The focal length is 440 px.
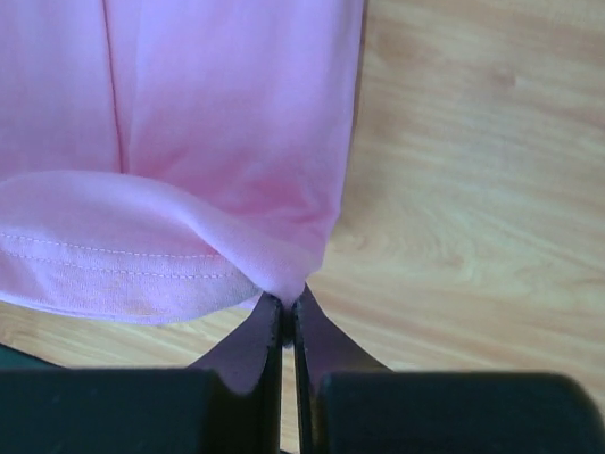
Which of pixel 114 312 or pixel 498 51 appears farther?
pixel 498 51

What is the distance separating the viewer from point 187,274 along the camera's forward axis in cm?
15.1

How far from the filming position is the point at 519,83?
0.635ft

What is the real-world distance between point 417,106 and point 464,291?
3.89 inches

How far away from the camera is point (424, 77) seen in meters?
0.201

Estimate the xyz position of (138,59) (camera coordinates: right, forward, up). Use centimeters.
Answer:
(-8.3, 21.9, 8.4)

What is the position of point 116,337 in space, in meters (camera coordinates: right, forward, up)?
(-0.127, 0.296, -0.075)

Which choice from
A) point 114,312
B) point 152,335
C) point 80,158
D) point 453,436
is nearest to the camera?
point 453,436

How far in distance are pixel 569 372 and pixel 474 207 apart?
10.7cm

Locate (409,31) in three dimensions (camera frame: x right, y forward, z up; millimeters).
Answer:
(47, 196, 86)

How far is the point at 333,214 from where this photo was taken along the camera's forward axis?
223 millimetres

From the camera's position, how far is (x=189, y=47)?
0.212 m

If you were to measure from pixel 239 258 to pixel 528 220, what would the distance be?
149 mm

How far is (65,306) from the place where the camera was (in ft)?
0.494

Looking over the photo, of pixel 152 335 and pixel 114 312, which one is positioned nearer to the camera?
pixel 114 312

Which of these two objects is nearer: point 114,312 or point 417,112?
point 114,312

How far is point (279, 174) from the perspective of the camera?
219 millimetres

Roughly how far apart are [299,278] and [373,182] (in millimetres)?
100

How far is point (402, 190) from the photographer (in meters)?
0.221

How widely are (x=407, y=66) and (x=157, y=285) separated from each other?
0.144 metres

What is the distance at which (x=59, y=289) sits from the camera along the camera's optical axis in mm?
151

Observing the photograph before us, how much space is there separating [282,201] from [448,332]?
4.60 inches

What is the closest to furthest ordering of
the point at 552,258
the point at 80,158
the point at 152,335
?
the point at 552,258, the point at 80,158, the point at 152,335
